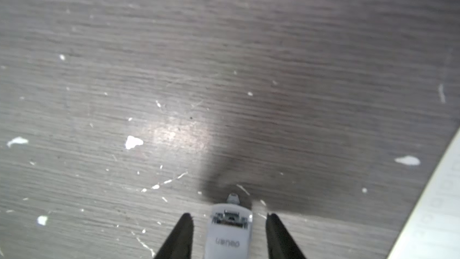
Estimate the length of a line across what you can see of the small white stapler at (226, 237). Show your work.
Actual size ≈ 2.1 cm
Opposite edges: (206, 235), (251, 240)
Apparent size = √((251 - 206)² + (240 - 235)²) = 45 px
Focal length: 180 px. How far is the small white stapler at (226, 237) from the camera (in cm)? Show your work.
Distance = focal length · actual size / apparent size = 180 · 2.1 / 45 = 8.4 cm
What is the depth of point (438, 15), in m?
0.063
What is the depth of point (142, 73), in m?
0.082
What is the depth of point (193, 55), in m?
0.077
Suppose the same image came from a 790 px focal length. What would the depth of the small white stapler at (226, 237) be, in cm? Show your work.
Distance = focal length · actual size / apparent size = 790 · 2.1 / 45 = 36.9 cm
